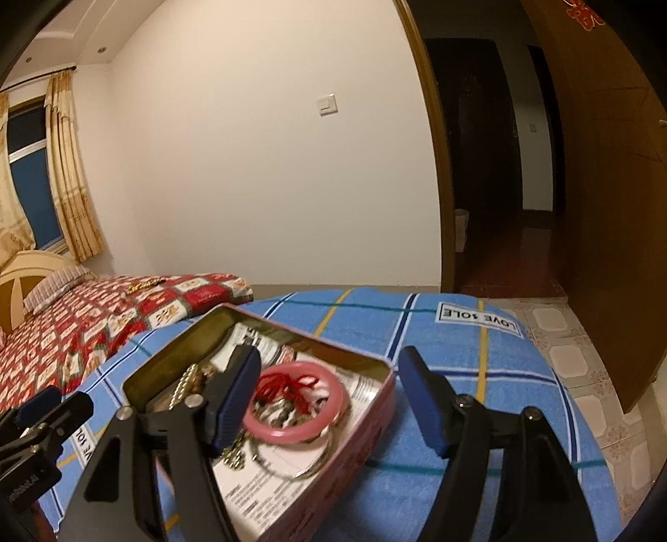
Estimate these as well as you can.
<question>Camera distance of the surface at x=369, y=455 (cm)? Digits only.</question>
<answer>13.8</answer>
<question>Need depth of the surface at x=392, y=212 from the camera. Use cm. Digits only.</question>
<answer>113.0</answer>
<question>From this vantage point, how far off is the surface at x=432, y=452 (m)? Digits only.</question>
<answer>0.124</answer>
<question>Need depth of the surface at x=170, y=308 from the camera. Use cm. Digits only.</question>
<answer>42.4</answer>
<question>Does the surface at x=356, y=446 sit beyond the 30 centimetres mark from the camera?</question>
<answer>Nope.</answer>
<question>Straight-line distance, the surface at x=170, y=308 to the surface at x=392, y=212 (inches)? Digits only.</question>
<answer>39.6</answer>
